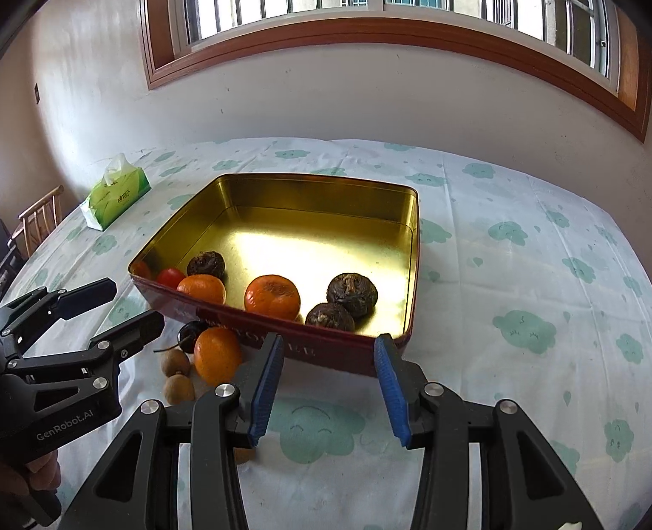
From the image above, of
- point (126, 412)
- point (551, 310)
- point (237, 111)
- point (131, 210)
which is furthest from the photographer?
point (237, 111)

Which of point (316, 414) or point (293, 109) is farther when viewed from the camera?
point (293, 109)

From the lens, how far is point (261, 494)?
109 mm

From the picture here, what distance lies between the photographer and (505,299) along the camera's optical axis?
20.0 cm

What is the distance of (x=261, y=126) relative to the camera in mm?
645

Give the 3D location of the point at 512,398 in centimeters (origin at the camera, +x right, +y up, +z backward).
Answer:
(13.7, -9.7, -13.7)

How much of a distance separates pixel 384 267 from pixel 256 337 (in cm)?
13.2

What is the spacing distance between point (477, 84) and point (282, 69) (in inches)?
18.24

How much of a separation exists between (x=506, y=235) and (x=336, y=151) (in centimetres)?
31.7

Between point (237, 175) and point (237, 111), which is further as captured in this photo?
point (237, 111)

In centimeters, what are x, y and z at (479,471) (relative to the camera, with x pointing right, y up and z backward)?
(9.9, -13.1, -10.5)

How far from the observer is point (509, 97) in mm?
381

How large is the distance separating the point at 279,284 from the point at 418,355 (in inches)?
4.50

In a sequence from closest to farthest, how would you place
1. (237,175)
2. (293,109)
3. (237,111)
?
1. (237,175)
2. (293,109)
3. (237,111)

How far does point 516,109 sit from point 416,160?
317 mm

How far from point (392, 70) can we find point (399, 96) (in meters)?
0.066

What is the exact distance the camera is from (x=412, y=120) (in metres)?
0.515

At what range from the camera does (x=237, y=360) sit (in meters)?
0.157

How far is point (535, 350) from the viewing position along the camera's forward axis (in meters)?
0.160

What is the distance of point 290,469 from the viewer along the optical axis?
12.2cm

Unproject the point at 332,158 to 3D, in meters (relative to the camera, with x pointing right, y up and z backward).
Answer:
(0.010, 0.182, -0.421)

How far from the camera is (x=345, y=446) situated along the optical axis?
0.434 feet

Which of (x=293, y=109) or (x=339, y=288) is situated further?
(x=293, y=109)
